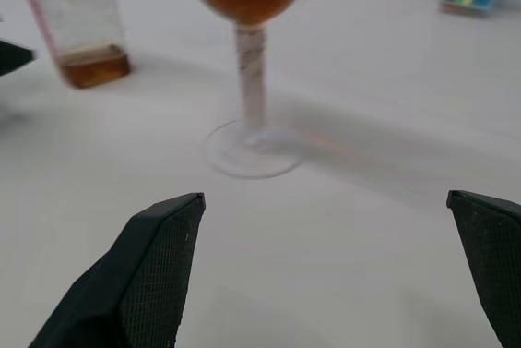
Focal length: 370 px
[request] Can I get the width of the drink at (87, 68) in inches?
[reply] 1.2 inches
